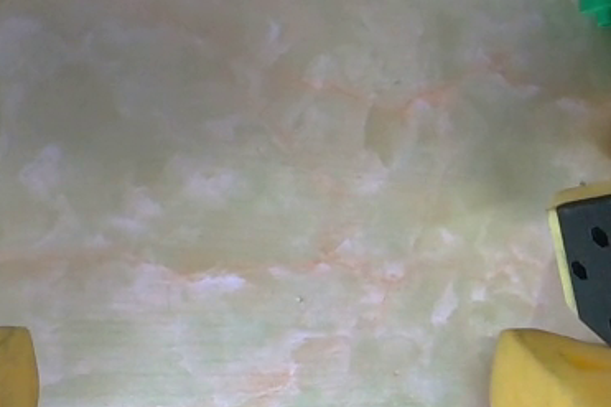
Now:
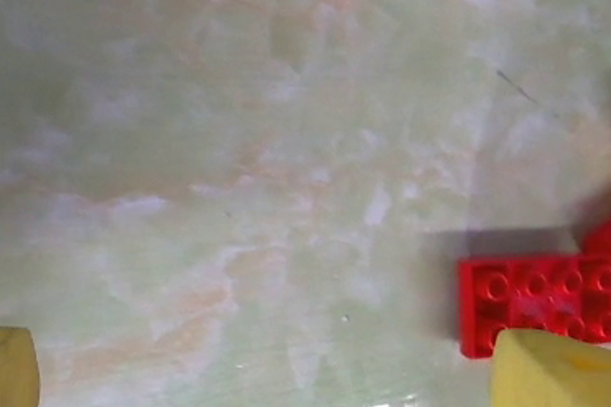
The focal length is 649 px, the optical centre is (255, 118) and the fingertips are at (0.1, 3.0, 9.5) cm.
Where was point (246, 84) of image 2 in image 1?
[335, 173]
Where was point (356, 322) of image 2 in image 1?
out of view
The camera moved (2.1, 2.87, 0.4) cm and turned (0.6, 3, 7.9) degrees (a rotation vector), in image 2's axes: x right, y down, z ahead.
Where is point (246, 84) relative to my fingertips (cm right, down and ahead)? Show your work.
Match in image 1: (335, 173)
Lens distortion: small
Corrected for the turn = (335, 173) rotated by (-0.6, -3, -7.9) degrees = (308, 170)
Parallax in y = 170 - 84 = 86 px
Pixels from centre = 170 - 118 = 52 px
Depth = (focal length · move down - pixels from centre · move ahead) / parallax = (649 · 2.87 - 52 · 0.4) / 86 = (1862.63 - 20.8) / 86 = 1841.83 / 86 = 21.4 cm
Right of the camera = (x - centre x) · depth / focal length = (246 - 255) · 21.4 / 649 = -0.3 cm
Down from the camera = (y - centre y) · depth / focal length = (84 - 118) · 21.4 / 649 = -1.1 cm
From the fingertips = (right, down, depth) - fingertips = (-0.3, -1.1, 21.4) - (0.1, 3.0, 9.5) = (-0.4, -4.1, 11.9) cm
If I closed now, would that point be between the fingertips? no
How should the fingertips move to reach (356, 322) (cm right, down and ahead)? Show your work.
Match in image 1: out of view, so can't triangulate
Depth ≈ 21.8 cm
Right of the camera = (x - centre x) · depth / focal length = (356 - 255) · 21.8 / 649 = 3.4 cm
Down from the camera = (y - centre y) · depth / focal length = (322 - 118) · 21.8 / 649 = 6.9 cm
From the fingertips = (right, down, depth) - fingertips = (3.4, 6.9, 21.8) - (0.1, 3.0, 9.5) = (3.3, 3.9, 12.3) cm
If I closed now, would that point be between the fingertips? no
